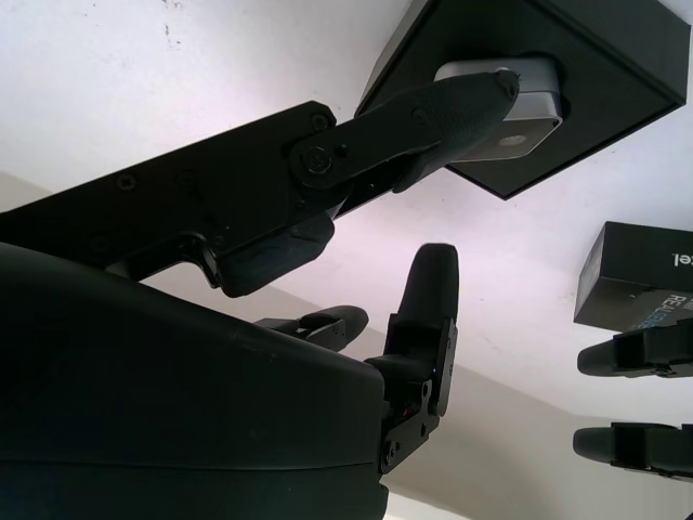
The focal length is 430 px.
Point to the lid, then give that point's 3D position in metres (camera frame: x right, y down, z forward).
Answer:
[638,286], at (0.165, 0.015, 0.245)

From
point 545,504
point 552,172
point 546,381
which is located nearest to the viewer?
point 552,172

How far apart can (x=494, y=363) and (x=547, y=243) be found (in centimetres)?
43.6

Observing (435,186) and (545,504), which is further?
(545,504)

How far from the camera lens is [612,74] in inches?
5.18

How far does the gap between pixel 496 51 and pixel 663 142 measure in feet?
0.38

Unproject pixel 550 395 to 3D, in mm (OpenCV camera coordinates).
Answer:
(363, 250, 784)

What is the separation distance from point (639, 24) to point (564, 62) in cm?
2.8

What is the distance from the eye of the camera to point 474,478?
104.6 cm

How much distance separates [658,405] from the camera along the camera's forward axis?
1.992ft

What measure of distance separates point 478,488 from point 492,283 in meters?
0.84

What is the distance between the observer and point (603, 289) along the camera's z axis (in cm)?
26.2

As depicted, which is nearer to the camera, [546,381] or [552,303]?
[552,303]

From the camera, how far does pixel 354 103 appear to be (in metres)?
0.24

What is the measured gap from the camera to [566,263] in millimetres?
327

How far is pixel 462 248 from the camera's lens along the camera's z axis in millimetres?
361

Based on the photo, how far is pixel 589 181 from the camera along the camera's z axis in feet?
0.78

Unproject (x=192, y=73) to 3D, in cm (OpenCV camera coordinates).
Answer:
(-10.2, -11.8, 26.4)
